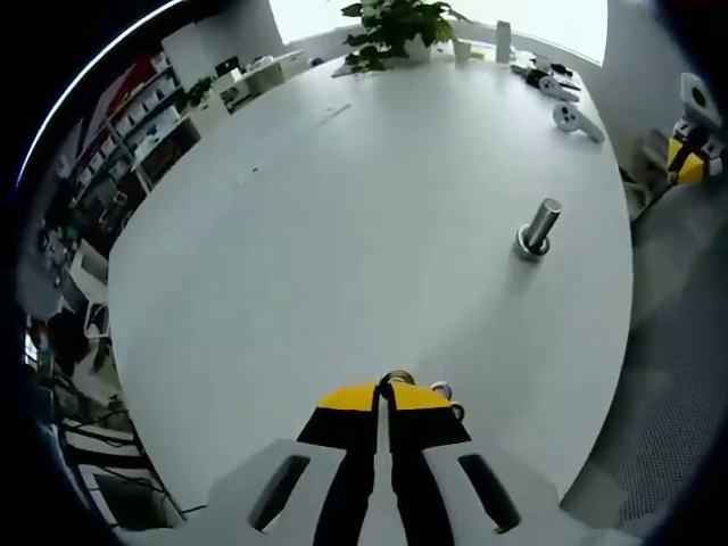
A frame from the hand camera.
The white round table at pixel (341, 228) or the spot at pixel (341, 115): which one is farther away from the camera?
spot at pixel (341, 115)

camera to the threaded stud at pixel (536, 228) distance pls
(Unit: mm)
178

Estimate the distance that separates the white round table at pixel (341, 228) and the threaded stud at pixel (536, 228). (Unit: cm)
20.1

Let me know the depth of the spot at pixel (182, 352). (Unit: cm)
22.4

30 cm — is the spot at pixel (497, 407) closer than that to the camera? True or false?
true

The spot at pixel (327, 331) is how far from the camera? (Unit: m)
0.212

